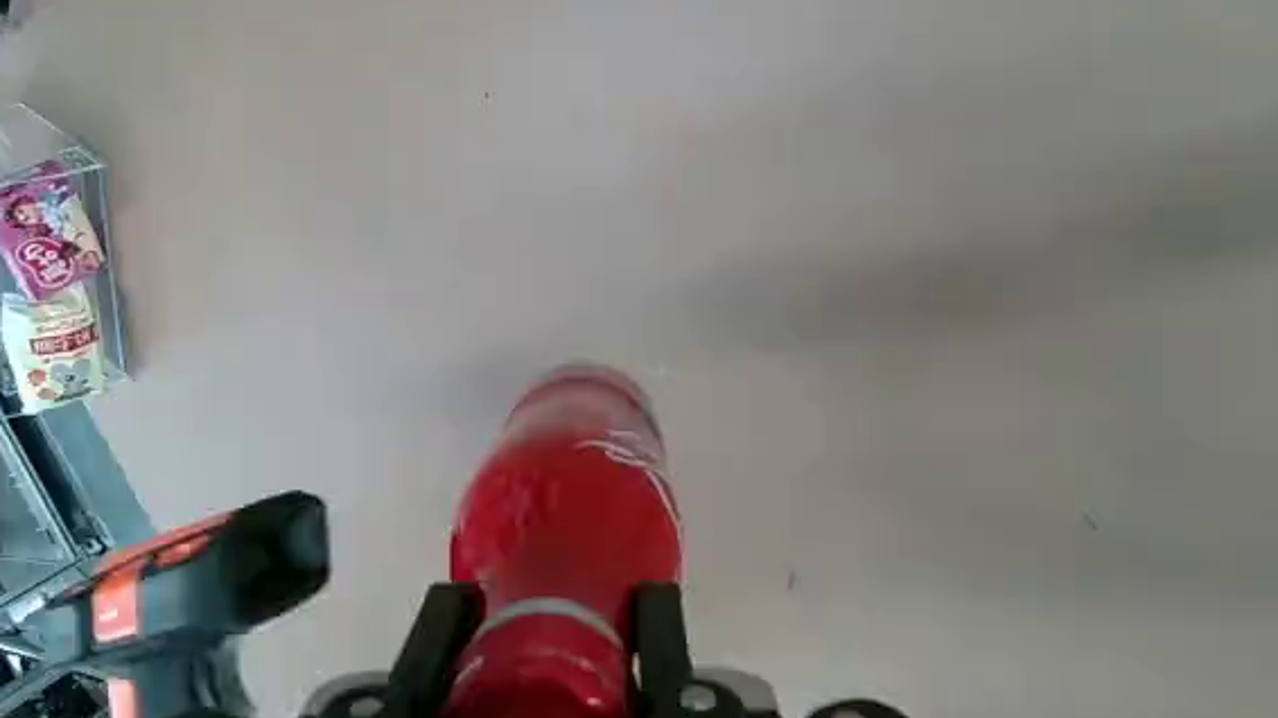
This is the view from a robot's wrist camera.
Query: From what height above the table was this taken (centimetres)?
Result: 45.5
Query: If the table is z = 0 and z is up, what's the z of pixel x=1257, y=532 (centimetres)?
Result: 0.0
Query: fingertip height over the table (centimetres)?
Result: 36.5
